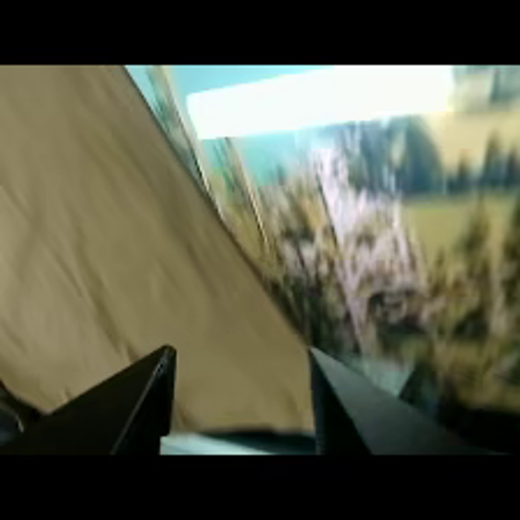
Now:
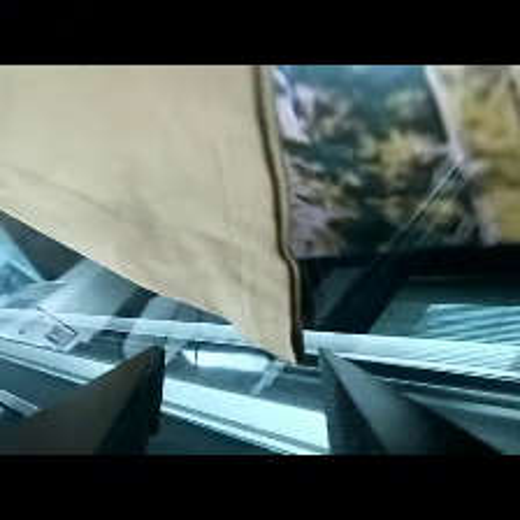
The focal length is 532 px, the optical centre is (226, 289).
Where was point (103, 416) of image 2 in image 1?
on the gripper
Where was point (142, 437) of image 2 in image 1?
on the gripper
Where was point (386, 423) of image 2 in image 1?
on the gripper
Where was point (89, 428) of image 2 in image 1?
on the gripper
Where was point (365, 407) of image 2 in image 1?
on the gripper
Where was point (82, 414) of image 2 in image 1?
on the gripper
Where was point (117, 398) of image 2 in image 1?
on the gripper
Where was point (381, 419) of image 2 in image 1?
on the gripper
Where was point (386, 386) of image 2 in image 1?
on the gripper
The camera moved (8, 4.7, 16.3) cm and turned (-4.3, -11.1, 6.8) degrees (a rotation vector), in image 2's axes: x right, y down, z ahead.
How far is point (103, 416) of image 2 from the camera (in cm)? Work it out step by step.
Match in image 1: it moves with the camera, so can't triangulate
Depth ≈ 11.5 cm
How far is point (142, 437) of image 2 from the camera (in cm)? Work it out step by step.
Match in image 1: it moves with the camera, so can't triangulate
Depth ≈ 14.6 cm
